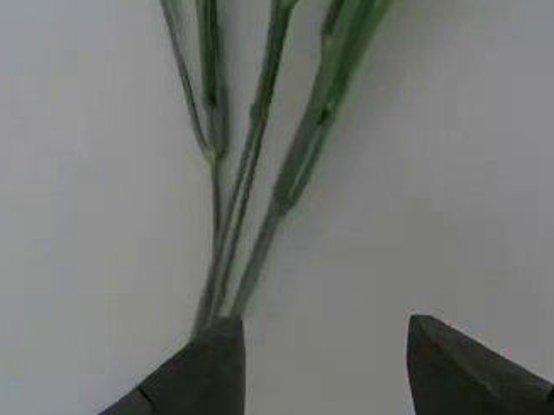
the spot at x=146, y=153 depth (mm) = 162
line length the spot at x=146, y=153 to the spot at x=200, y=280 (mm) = 41
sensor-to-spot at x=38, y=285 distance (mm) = 171
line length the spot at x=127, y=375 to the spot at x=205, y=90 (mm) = 88
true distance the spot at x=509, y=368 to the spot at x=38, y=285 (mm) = 143
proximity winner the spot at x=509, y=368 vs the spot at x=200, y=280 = spot at x=509, y=368
